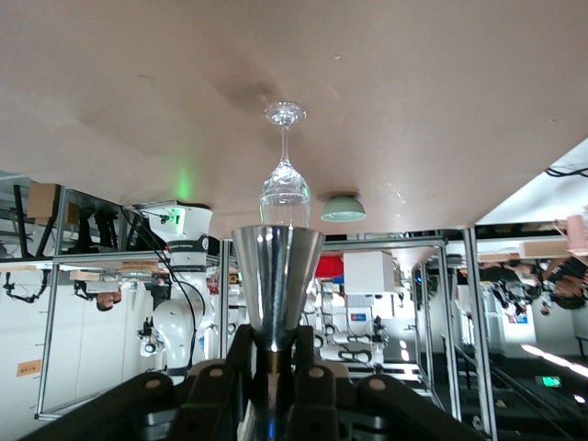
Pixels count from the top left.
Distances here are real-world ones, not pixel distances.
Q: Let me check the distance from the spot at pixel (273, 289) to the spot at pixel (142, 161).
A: The spot at pixel (273, 289) and the spot at pixel (142, 161) sit about 70.9 cm from each other.
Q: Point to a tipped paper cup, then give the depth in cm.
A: I don't see the tipped paper cup anywhere in the frame.
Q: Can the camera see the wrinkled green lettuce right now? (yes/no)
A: No.
